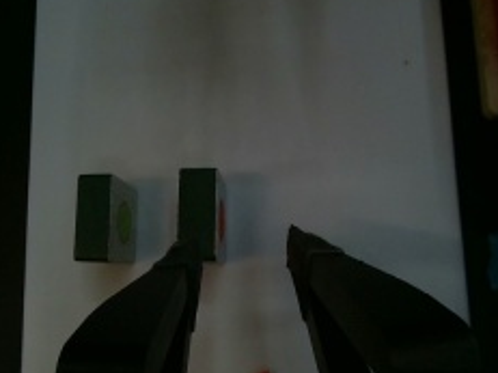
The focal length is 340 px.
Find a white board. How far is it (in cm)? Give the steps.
Position in the image: (253, 85)
Edge pixels: (29, 209), (458, 209)
Size in the image = 458 - 29 = 429 px
Real size ≈ 27.4 cm
Distance from the camera = focal length * real size / size in the image = 340 * 27.4 / 429 = 21.7 cm
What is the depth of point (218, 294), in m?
0.207
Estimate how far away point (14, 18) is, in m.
0.251
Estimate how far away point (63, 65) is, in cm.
24.1
